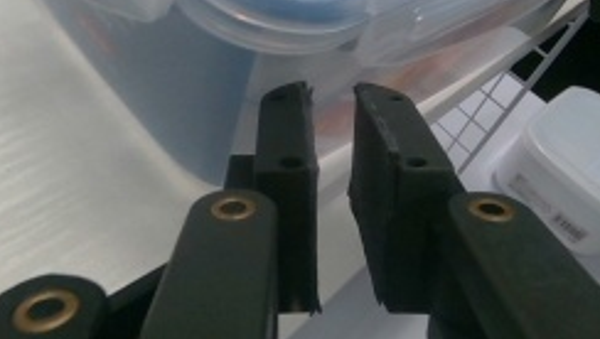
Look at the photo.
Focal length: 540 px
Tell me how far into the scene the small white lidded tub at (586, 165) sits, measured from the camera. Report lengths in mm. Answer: 404 millimetres.
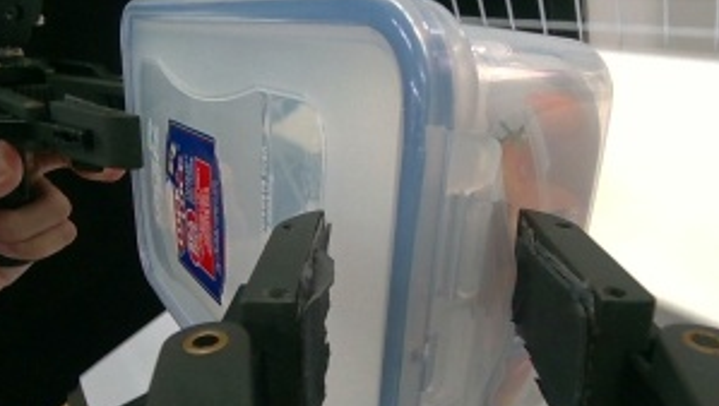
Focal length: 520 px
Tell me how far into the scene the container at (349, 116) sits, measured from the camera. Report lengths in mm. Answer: 101 millimetres.
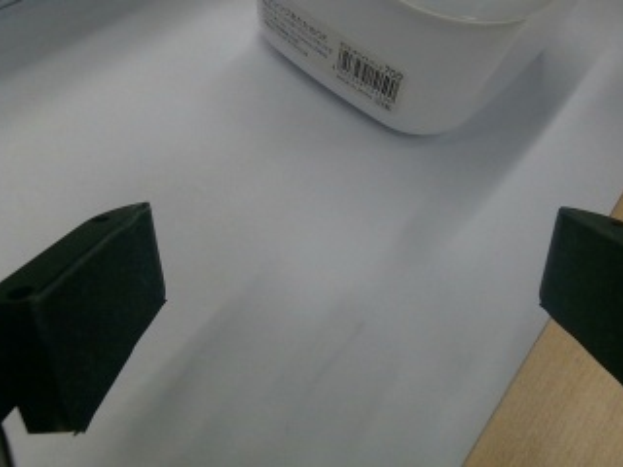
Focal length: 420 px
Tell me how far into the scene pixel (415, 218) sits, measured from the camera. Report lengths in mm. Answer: 151 millimetres.
